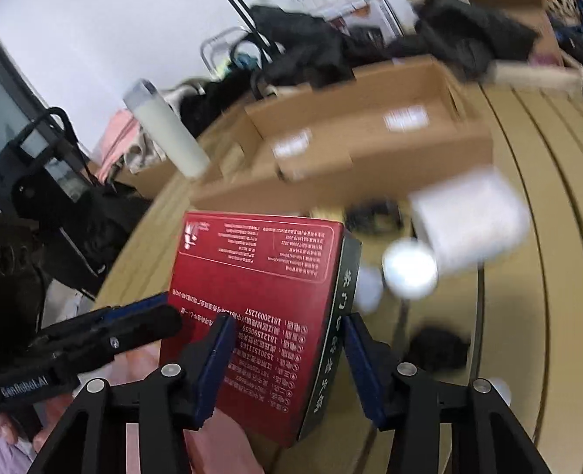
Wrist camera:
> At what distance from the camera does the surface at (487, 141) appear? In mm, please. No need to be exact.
164 millimeters
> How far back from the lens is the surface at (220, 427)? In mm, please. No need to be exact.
147 millimeters
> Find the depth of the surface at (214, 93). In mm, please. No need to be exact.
652 millimeters
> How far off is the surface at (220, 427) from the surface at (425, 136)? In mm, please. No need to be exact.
262 millimeters
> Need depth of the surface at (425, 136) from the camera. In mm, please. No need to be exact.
180 millimeters
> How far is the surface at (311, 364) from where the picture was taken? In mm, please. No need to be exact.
97 millimeters
